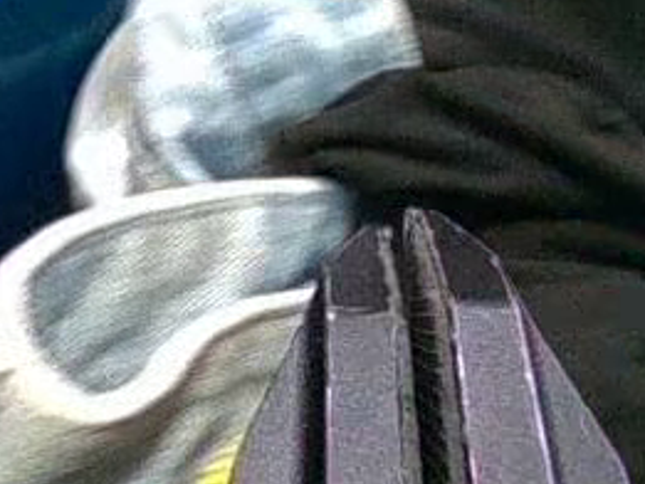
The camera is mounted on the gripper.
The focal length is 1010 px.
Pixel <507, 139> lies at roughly 21.7 cm from the camera.
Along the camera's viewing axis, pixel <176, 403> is 17.7 cm out.
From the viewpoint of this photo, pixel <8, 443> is 16.1 cm away.
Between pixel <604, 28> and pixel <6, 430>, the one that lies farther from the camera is pixel <604, 28>.
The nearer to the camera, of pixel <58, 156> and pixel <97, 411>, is pixel <97, 411>.
